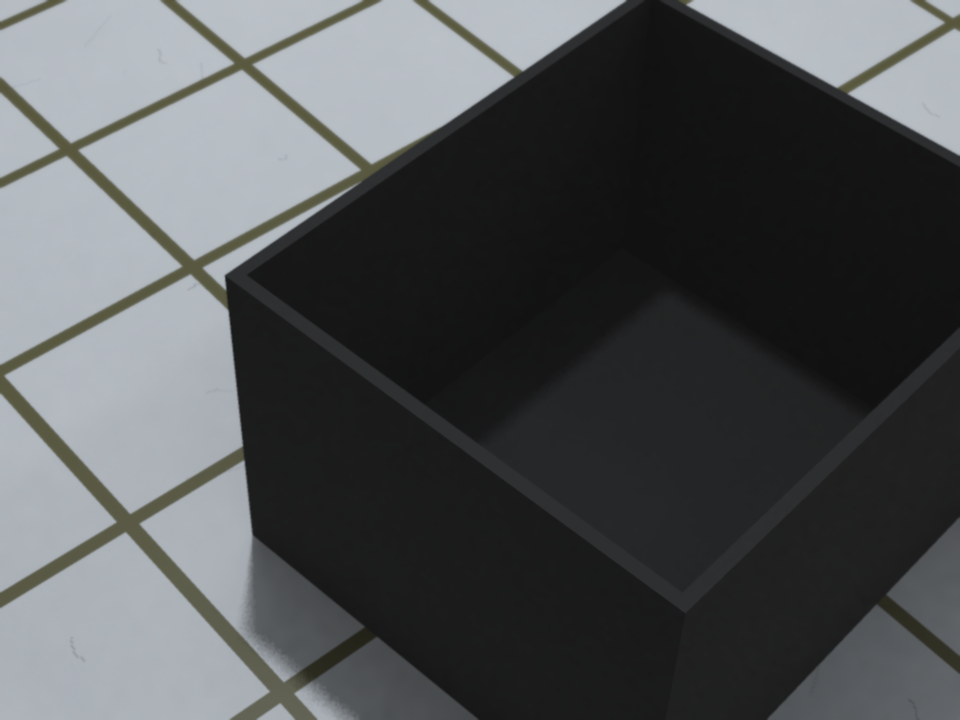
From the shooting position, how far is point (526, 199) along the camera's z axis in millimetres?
405

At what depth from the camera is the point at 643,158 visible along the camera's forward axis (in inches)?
16.97

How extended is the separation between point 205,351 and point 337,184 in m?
0.064

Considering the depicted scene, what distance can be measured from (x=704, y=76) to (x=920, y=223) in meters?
0.057

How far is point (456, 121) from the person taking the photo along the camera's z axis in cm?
37.1

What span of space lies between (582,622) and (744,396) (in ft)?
0.393

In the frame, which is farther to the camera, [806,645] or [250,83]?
[250,83]

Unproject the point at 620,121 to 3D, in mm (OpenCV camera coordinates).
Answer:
(31, -53, 419)

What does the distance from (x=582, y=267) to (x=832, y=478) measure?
13.9cm

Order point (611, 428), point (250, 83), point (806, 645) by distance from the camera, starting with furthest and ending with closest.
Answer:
point (250, 83) → point (611, 428) → point (806, 645)

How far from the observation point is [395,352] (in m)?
0.397

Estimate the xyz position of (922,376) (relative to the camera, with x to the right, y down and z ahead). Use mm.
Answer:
(77, 3, 328)

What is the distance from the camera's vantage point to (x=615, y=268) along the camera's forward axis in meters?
0.451

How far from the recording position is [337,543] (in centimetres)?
37.0

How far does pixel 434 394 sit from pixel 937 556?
4.52 inches

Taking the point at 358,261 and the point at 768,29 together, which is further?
the point at 768,29

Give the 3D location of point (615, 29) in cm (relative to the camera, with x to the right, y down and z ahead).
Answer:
(2.9, -7.0, 39.6)

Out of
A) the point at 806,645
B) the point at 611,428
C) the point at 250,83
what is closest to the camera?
the point at 806,645

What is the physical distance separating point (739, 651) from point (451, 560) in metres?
0.054

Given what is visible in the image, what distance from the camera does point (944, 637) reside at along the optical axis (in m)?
0.385

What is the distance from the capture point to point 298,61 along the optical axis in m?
0.505

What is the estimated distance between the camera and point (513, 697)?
0.353m

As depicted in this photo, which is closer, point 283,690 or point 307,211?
point 283,690
